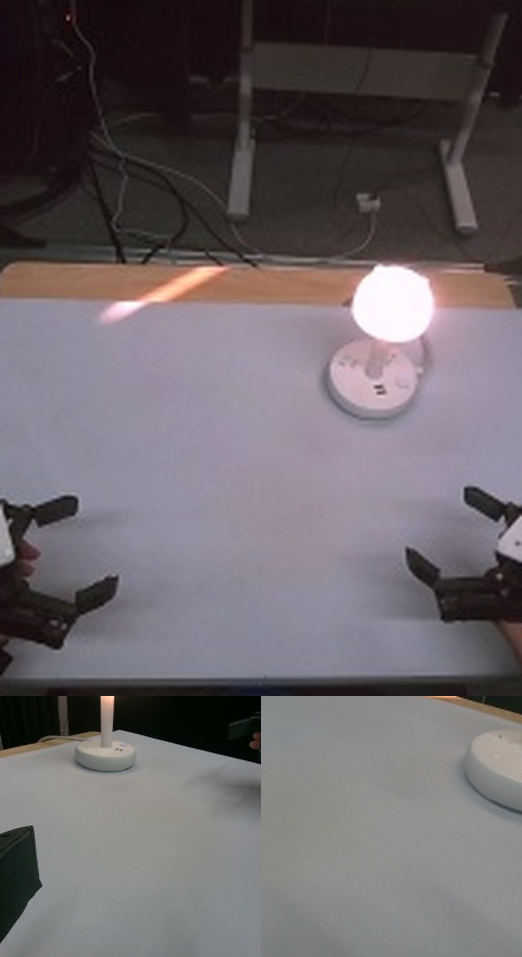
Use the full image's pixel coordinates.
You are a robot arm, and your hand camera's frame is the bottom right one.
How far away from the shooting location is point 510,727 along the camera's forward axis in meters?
0.41

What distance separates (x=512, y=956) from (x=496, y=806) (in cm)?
13.5

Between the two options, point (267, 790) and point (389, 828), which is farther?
point (267, 790)

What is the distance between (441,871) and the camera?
0.701 feet

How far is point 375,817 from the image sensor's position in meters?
0.25

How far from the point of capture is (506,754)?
0.28 metres

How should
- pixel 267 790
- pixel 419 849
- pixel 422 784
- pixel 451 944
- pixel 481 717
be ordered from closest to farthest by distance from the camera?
pixel 451 944
pixel 419 849
pixel 267 790
pixel 422 784
pixel 481 717

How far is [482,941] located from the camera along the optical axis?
177 mm

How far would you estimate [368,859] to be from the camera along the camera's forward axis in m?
0.22

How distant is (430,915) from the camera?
186 mm

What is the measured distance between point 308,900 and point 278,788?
4.84 inches

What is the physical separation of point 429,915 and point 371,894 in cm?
3.6

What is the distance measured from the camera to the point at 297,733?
0.36 meters

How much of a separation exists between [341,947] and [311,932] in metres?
0.02

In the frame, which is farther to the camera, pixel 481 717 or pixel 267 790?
pixel 481 717

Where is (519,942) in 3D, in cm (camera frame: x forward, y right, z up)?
(17.8, 6.9, -6.3)

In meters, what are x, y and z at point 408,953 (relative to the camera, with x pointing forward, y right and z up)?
(0.168, 0.008, -0.066)

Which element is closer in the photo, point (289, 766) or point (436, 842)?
point (436, 842)

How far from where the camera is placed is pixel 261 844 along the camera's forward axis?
218mm

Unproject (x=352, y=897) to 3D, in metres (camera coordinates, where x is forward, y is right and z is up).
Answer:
(0.191, -0.024, -0.043)

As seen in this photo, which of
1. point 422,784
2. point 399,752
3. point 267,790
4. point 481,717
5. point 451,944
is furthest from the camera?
point 481,717

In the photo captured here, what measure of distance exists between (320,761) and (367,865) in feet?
0.48

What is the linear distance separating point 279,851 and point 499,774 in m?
0.18
